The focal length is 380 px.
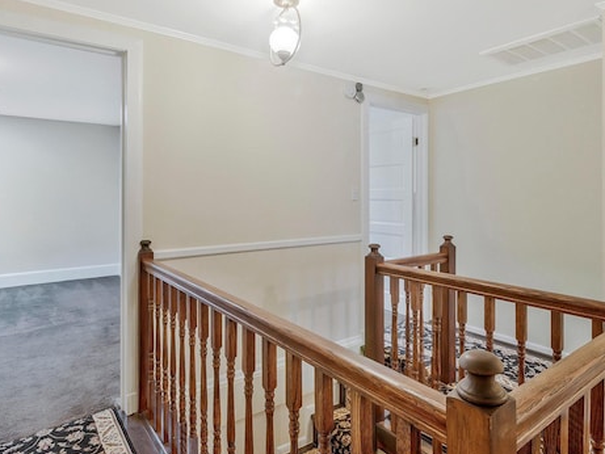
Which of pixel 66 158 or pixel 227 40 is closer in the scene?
pixel 227 40

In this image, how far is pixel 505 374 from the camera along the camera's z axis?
255 centimetres

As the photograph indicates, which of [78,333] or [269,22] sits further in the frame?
[78,333]

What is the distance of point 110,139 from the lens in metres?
5.95

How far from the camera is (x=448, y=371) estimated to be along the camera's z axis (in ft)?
7.72

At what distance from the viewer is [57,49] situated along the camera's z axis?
2775 millimetres

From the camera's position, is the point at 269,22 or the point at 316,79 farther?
the point at 316,79

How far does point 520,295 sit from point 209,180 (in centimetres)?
188

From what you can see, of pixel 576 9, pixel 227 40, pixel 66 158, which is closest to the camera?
pixel 576 9

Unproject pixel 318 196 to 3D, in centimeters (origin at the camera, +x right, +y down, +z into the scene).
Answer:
(13, -25, 302)

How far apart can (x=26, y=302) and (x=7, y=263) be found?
109 centimetres

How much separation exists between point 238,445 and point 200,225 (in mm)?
1455

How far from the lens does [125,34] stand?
2.20m

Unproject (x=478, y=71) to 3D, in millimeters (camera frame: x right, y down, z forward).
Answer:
(1433, -1268, 2990)

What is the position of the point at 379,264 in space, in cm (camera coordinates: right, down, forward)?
(44, 21, 217)

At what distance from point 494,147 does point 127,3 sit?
2886 mm

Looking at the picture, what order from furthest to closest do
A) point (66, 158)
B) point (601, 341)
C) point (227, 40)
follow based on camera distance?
1. point (66, 158)
2. point (227, 40)
3. point (601, 341)

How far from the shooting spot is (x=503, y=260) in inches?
126

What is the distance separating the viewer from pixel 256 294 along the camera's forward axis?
2743mm

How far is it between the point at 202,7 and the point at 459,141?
2.50 meters

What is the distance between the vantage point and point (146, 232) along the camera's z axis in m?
2.31

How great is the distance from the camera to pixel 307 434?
9.21 feet

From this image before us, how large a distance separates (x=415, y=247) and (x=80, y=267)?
4928 millimetres
